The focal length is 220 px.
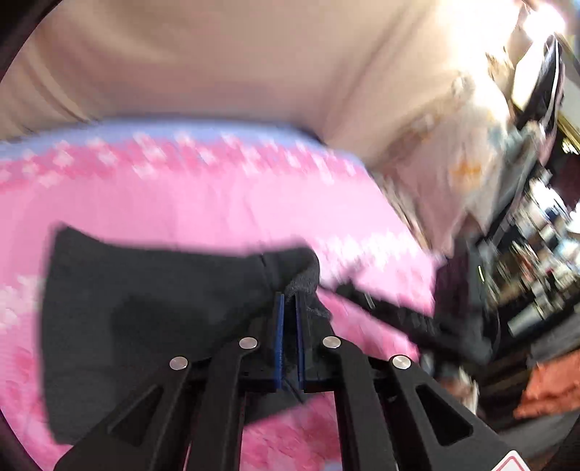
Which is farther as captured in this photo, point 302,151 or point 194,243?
point 302,151

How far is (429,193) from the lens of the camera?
554 millimetres

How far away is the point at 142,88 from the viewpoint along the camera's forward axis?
291mm

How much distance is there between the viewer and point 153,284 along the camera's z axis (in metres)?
0.20

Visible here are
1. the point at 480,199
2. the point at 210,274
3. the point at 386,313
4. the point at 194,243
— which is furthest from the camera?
the point at 480,199

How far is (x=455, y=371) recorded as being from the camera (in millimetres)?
134

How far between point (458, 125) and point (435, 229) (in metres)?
0.33

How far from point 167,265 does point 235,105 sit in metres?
0.40

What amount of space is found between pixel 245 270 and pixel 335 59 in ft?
1.56

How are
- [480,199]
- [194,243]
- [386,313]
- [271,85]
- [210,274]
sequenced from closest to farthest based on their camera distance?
[386,313], [210,274], [194,243], [271,85], [480,199]

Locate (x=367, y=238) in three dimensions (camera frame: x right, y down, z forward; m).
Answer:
(0.163, -0.009, 0.457)

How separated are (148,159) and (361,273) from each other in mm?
441

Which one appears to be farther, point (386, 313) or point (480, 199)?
point (480, 199)

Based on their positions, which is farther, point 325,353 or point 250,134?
point 250,134

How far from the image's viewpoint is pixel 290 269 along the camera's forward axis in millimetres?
265

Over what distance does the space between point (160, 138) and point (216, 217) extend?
0.25 metres

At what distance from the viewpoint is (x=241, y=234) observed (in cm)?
32.4

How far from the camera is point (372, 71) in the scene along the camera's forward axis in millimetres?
401

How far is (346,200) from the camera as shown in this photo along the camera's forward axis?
0.51 m

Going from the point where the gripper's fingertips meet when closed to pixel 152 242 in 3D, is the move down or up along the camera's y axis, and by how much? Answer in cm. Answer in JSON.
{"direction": "up", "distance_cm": 3.5}

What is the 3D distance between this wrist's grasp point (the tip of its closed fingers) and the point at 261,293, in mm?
118

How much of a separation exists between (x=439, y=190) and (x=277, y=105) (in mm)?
497

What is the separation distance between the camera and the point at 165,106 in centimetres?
36.3

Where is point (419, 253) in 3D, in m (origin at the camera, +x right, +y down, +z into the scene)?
(0.356, 0.029, 0.544)

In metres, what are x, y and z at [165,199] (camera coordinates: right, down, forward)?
(-0.188, -0.066, 0.298)

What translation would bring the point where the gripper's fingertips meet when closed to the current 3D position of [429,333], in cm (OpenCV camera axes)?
(11.2, 3.8, 1.4)

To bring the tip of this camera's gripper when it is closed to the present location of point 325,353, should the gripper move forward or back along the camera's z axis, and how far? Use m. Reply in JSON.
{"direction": "back", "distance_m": 0.059}
